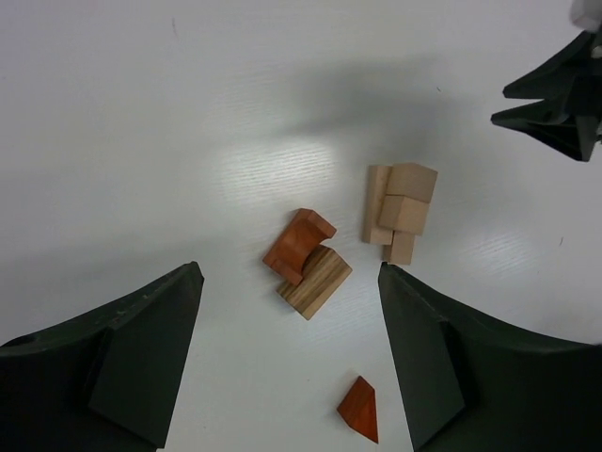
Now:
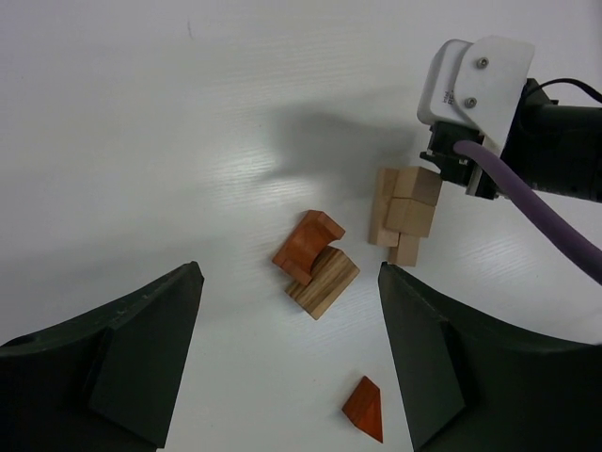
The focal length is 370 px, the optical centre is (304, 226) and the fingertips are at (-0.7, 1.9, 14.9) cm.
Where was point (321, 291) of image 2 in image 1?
[312, 291]
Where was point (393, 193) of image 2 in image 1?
[386, 190]
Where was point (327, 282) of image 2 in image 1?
[319, 281]
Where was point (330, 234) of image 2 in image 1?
[321, 233]
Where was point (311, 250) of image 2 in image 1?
[302, 250]
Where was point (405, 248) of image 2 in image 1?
[400, 246]
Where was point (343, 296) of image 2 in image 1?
[335, 295]
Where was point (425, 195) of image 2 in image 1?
[419, 192]
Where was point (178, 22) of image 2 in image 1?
[162, 19]
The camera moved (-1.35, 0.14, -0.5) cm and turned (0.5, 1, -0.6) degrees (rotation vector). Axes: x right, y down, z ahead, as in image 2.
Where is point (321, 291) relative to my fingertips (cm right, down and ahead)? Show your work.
Match in image 1: (312, 291)
Lens distortion: small
Without the rotation = (312, 291) rotated by (-0.5, -1, 0.6) degrees = (305, 294)
Parallax in x = 305 - 321 = -16 px
Pixels from centre = 305 - 304 = 1 px
Depth = (focal length * move right - pixels from centre * move ahead) / parallax = (370 * (-1.35) - 1 * (-0.5)) / (-16) = (-499.5 - (-0.5)) / (-16) = -499 / (-16) = 31.2 cm
Right of the camera = (x - centre x) * depth / focal length = (321 - 304) * 31.2 / 370 = 1.4 cm
Down from the camera = (y - centre y) * depth / focal length = (291 - 226) * 31.2 / 370 = 5.5 cm
Offset = (right, down, depth) - fingertips = (1.4, 5.5, 31.2) - (-0.7, 1.9, 14.9) = (2.1, 3.6, 16.3) cm
Between the fingers? no
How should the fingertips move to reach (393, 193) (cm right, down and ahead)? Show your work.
Match in image 1: (386, 190)
Lens distortion: small, but the point shifts too little to triangulate reliably
Depth ~ 35.1 cm
Right of the camera = (x - centre x) * depth / focal length = (393 - 304) * 35.1 / 370 = 8.4 cm
Down from the camera = (y - centre y) * depth / focal length = (193 - 226) * 35.1 / 370 = -3.1 cm
Offset = (right, down, depth) - fingertips = (8.4, -3.1, 35.1) - (-0.7, 1.9, 14.9) = (9.1, -5.0, 20.2) cm
Between the fingers? no
